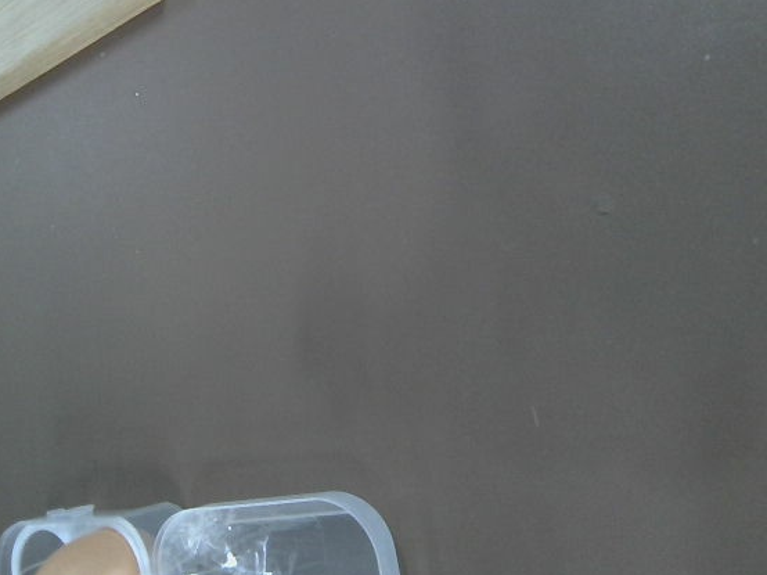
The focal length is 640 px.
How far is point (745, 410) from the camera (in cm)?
19.2
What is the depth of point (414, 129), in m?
0.26
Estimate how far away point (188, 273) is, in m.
0.31
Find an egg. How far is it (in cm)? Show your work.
Location: (97, 564)
Edge pixels: (47, 561), (136, 561)
Apparent size = 136 - 47 = 89 px
Real size ≈ 3.6 cm
Depth = focal length · real size / apparent size = 640 · 3.6 / 89 = 25.9 cm
